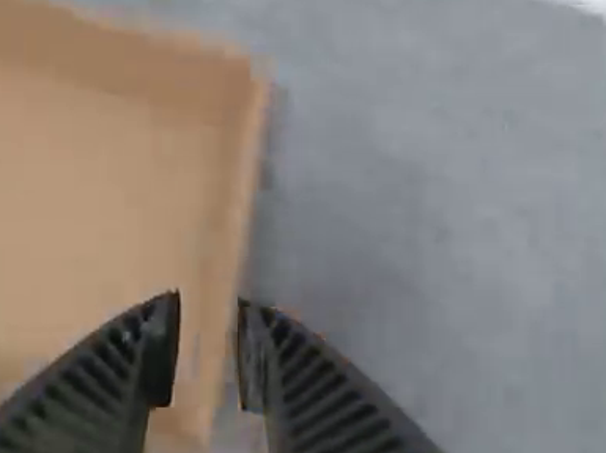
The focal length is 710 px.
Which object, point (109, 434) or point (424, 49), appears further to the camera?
point (424, 49)

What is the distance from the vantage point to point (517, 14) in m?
0.524

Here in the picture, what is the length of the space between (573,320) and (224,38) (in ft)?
0.838

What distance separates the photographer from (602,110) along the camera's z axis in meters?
0.483

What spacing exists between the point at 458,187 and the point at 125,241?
0.197 metres

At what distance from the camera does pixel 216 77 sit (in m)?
0.361

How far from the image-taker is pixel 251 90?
0.363 meters

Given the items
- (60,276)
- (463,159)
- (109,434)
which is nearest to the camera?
(109,434)

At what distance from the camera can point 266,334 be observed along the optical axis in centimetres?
11.9

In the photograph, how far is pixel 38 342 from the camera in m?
0.311

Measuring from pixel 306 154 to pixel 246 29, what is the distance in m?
0.094

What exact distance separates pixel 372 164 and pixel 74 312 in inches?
7.39

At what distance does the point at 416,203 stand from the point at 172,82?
6.03 inches

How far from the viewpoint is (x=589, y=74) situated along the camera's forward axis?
0.501 m

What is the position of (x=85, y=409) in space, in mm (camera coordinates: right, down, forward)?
(-29, 25, 96)

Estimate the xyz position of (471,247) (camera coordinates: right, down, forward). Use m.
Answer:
(0.093, 0.011, 0.401)

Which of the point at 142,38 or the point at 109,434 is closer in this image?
the point at 109,434

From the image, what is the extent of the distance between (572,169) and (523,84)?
2.90 inches

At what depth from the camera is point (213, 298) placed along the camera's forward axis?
1.070 feet

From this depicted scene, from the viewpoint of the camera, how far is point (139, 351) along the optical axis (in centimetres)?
11.1

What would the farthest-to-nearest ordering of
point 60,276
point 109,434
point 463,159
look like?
point 463,159, point 60,276, point 109,434

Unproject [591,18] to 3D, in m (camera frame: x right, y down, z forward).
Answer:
(0.215, -0.157, 0.538)

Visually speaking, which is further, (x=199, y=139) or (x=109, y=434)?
(x=199, y=139)
